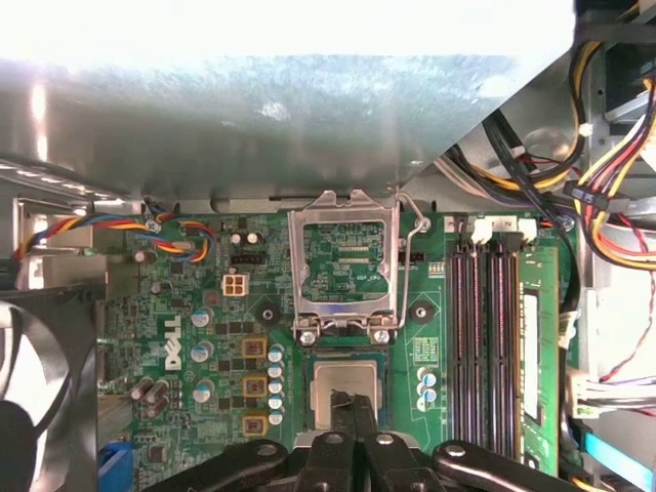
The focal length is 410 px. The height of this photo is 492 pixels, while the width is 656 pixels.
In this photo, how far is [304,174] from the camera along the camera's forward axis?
0.150 metres

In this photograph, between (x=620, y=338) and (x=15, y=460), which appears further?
(x=620, y=338)

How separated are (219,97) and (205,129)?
2.1 centimetres

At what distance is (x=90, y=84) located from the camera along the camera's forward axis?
0.072 meters

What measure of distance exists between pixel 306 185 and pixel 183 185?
5.1cm

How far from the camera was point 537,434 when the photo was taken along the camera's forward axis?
177 mm

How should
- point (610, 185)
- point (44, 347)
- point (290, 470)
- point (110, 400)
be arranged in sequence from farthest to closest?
point (110, 400) > point (610, 185) > point (44, 347) > point (290, 470)

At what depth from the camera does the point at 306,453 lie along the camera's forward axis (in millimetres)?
101

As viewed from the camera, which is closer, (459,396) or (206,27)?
(206,27)

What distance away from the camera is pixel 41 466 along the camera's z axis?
0.458ft

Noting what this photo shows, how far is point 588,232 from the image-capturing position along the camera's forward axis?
176mm

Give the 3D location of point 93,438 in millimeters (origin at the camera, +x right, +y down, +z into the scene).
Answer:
(-85, 68, 146)

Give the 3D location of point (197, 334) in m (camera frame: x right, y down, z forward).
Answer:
(-0.064, 0.041, 0.199)

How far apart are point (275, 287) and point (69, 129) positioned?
12.0 cm

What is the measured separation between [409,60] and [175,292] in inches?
6.67

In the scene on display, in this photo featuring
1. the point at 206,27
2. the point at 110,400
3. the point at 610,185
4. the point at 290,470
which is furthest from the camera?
the point at 110,400

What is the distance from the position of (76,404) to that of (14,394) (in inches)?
0.90

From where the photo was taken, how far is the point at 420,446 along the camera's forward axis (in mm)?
200

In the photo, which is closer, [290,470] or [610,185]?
[290,470]

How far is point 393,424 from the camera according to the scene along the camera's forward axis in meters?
0.200

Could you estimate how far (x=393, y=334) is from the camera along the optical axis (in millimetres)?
199

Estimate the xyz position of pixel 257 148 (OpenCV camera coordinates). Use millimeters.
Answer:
(-20, -29, 114)

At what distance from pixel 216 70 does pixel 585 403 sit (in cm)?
19.9
